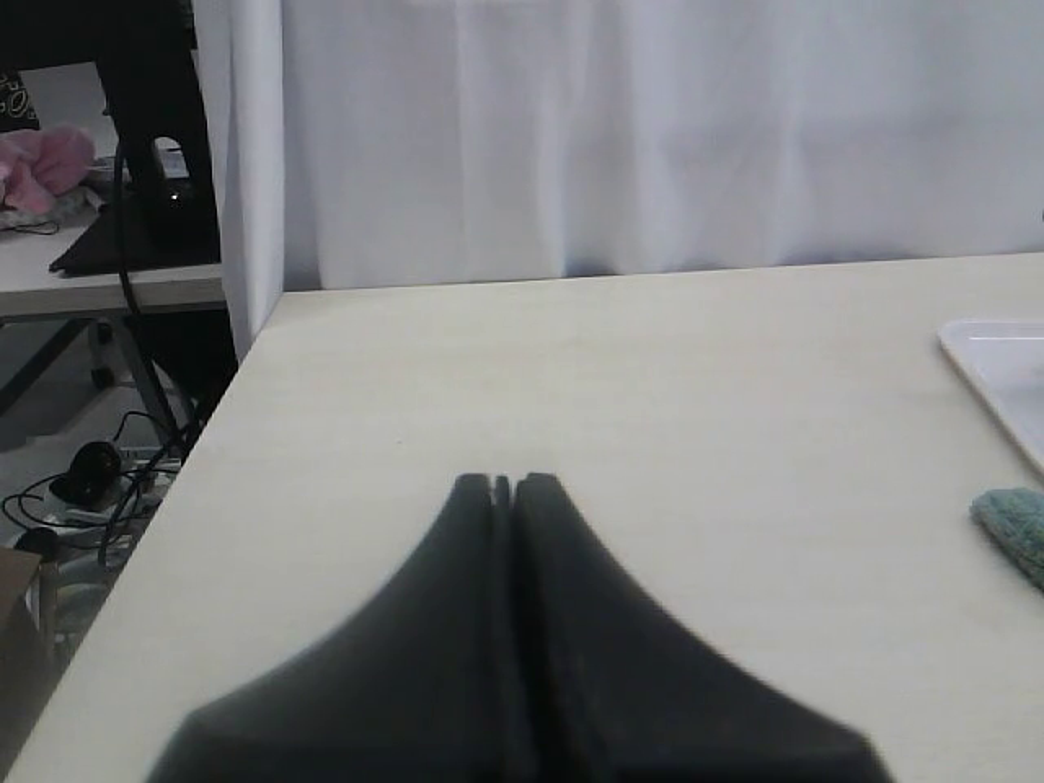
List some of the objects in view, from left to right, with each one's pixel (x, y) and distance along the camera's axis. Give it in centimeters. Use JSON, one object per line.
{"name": "pink cloth", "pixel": [36, 167], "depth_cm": 90.1}
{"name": "white curtain", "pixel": [356, 142], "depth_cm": 61.3}
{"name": "white plastic tray", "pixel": [1002, 361], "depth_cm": 53.7}
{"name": "green sponge", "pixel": [1013, 517], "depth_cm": 39.5}

